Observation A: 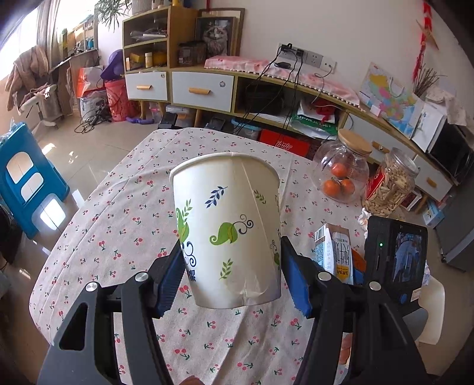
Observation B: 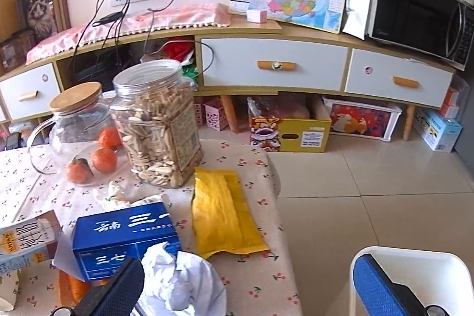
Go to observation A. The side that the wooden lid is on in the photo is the right.
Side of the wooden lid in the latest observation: left.
